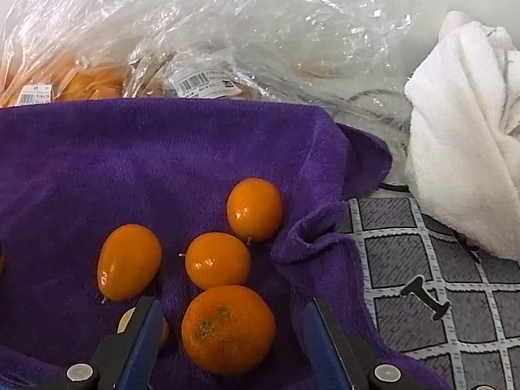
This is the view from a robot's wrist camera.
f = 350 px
Input: Tell me how wide the orange fruit at (227, 323) is.
Output: 41 mm
Input: Say which is nearer to the lens: the white bundled cloth or the purple towel.
Output: the white bundled cloth
